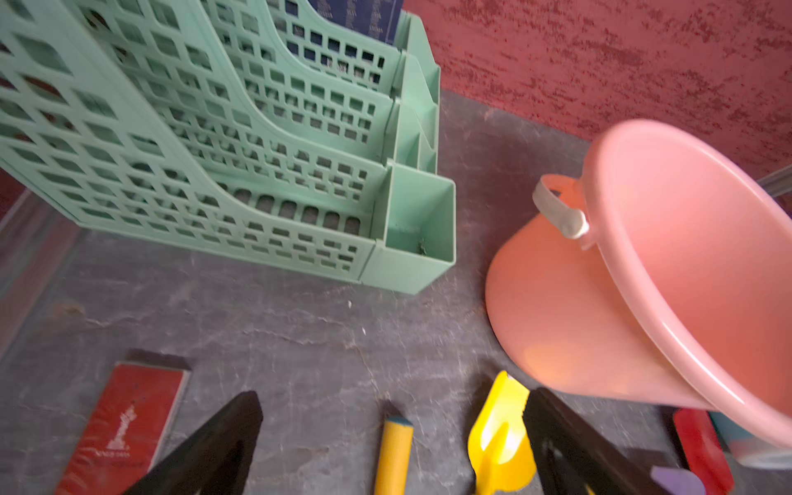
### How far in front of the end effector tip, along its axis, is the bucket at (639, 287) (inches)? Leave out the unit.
2.3

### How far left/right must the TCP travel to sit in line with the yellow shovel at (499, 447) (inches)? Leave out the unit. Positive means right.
4.0

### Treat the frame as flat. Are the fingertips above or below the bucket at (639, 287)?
below

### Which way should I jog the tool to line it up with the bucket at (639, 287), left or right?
right

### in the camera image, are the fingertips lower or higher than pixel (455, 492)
higher

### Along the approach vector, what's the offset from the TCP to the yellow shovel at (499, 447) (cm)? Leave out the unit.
9.3

